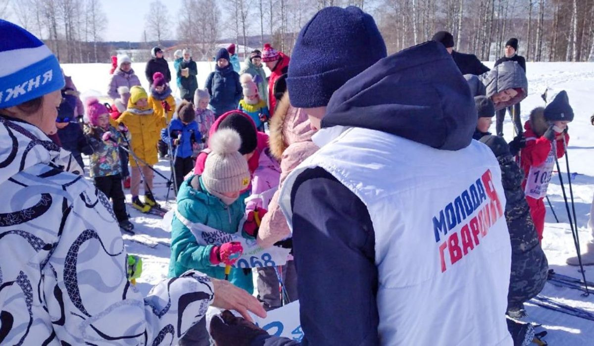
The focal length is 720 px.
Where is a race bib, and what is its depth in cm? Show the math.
Location: (248, 245)
Edges: (175, 216), (285, 263)
Span in the image = √((285 - 175)² + (263 - 216)²) = 120 px
Real span ≈ 42.9 cm
Depth = focal length × real span / span in the image = 720 × 42.9 / 120 = 257.4 cm
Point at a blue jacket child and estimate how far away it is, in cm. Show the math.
Location: (213, 213)
Edges: (203, 271), (225, 129)
Span in the image = √((225 - 203)² + (271 - 129)²) = 144 px
Real span ≈ 50.7 cm
Depth = focal length × real span / span in the image = 720 × 50.7 / 144 = 253.5 cm
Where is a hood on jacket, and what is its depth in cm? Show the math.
Location: (410, 99)
Edges: (332, 95), (474, 101)
Span in the image = √((474 - 332)² + (101 - 95)²) = 142 px
Real span ≈ 29.4 cm
Depth = focal length × real span / span in the image = 720 × 29.4 / 142 = 149.1 cm
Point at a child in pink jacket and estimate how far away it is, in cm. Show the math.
Location: (273, 220)
Edges: (270, 309), (288, 95)
Span in the image = √((288 - 270)² + (309 - 95)²) = 215 px
Real span ≈ 75.4 cm
Depth = focal length × real span / span in the image = 720 × 75.4 / 215 = 252.5 cm
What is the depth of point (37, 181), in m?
1.537
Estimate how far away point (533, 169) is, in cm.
368.6
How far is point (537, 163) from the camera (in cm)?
364.9
